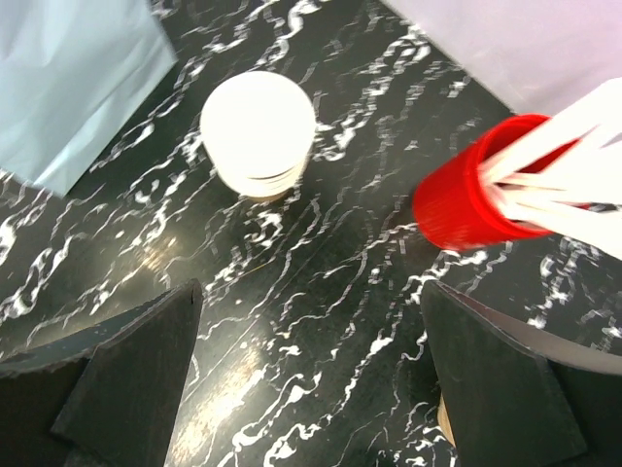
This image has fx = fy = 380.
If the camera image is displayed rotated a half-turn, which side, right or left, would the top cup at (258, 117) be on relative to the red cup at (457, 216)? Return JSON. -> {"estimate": "right"}
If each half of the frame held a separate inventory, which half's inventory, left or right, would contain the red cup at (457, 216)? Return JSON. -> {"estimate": "right"}
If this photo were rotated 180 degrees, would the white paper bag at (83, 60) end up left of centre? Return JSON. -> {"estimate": "no"}
